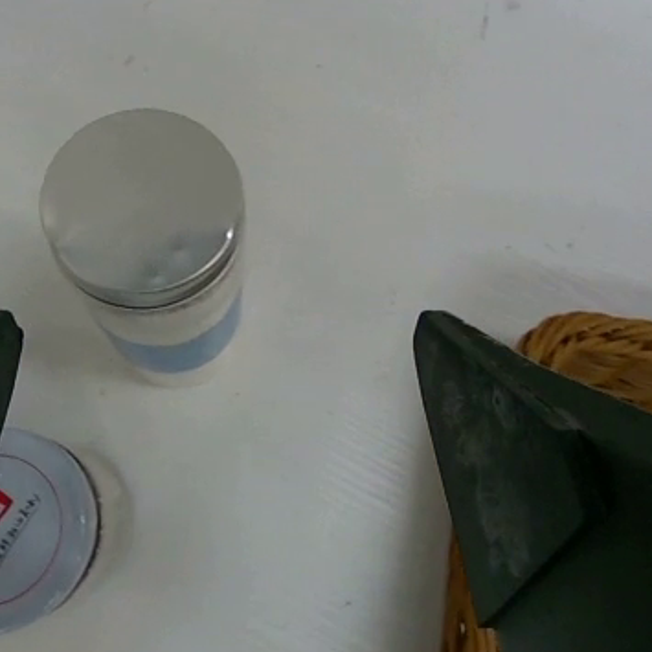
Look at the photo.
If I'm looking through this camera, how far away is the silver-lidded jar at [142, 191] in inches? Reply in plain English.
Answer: The distance between the lens and the silver-lidded jar at [142, 191] is 7.9 inches.
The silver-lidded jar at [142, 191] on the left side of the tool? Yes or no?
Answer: yes
